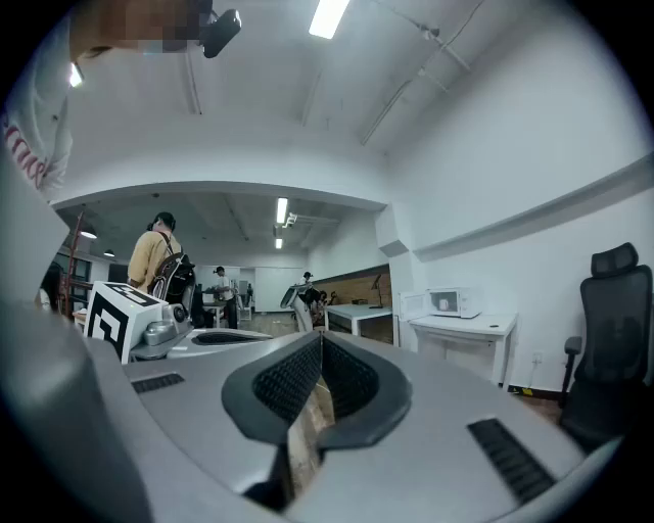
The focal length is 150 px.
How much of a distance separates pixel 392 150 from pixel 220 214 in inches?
189.95

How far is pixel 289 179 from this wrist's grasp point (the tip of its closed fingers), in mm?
1757

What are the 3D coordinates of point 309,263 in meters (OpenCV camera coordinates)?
(-0.653, 0.264, 6.247)

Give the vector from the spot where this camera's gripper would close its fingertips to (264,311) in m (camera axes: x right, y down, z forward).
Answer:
(-2.279, 1.996, 5.285)

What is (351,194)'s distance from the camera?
1.775 m

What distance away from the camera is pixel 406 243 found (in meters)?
1.778

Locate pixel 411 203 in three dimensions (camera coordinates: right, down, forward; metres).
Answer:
(1.099, -0.674, 1.763)

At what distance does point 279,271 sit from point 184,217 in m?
3.820

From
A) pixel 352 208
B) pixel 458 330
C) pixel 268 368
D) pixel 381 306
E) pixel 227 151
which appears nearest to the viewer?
pixel 268 368

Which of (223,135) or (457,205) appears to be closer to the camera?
(457,205)

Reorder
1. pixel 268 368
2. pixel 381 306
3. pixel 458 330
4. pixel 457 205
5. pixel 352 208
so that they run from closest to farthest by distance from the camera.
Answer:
pixel 268 368
pixel 458 330
pixel 457 205
pixel 381 306
pixel 352 208

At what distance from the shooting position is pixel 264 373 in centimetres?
6.0

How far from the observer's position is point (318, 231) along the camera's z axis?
527.3 centimetres

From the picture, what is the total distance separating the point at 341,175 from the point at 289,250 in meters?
4.707

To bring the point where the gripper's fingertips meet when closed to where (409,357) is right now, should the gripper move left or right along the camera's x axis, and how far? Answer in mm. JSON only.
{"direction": "right", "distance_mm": 53}

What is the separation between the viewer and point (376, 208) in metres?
2.059

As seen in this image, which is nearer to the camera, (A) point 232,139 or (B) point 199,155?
(B) point 199,155

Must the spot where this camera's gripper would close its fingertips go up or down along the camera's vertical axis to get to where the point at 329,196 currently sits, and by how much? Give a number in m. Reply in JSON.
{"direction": "up", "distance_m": 0.766}

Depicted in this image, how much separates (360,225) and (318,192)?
160.9 cm

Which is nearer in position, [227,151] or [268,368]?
[268,368]

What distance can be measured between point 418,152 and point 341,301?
3537 mm

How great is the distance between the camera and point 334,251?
4255mm

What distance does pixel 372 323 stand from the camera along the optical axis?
2539 millimetres

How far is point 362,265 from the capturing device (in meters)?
2.932

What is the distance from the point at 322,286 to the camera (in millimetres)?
5463

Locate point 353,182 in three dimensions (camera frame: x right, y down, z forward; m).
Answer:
(0.355, -0.943, 1.831)

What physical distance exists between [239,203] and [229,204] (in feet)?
1.040
